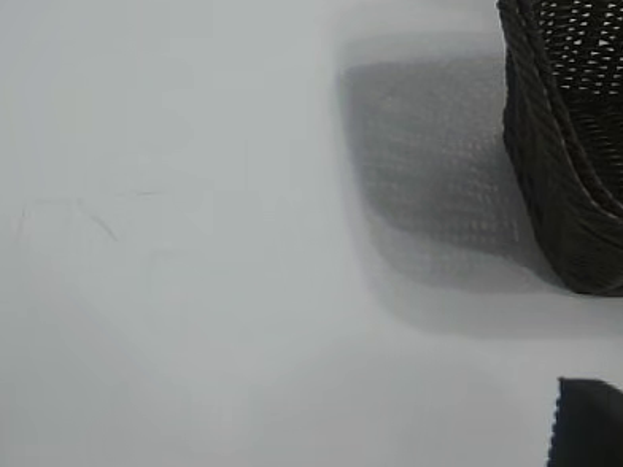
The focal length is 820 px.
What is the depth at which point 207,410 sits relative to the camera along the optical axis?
1.248ft

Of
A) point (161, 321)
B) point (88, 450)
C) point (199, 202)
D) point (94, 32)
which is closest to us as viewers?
point (88, 450)

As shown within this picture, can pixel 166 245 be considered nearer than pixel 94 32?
Yes

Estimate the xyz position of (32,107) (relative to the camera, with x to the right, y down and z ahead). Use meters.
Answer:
(-0.170, -0.077, 0.496)

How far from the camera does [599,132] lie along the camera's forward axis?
0.512 metres

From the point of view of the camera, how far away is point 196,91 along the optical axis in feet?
1.698

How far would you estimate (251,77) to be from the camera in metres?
0.531

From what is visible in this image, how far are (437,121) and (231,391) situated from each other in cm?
23.0

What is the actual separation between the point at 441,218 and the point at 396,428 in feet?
0.444

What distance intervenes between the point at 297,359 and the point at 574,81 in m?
0.263

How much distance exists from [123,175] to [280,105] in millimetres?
112

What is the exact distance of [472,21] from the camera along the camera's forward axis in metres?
0.587

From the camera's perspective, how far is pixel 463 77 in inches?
21.63

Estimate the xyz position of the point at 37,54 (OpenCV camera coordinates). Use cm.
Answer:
(-17.7, -11.5, 52.5)

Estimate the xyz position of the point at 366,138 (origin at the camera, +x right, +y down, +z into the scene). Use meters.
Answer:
(0.033, -0.058, 0.505)

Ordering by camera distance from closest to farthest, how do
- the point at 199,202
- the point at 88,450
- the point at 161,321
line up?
the point at 88,450 < the point at 161,321 < the point at 199,202

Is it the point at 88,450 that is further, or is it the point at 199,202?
the point at 199,202

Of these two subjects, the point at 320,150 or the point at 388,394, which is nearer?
the point at 388,394

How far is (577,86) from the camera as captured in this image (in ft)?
1.731

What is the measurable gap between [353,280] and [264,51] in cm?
19.1

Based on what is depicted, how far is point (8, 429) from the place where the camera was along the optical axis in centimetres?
36.4

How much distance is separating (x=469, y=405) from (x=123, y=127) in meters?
0.257

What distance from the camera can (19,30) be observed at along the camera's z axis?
0.537m
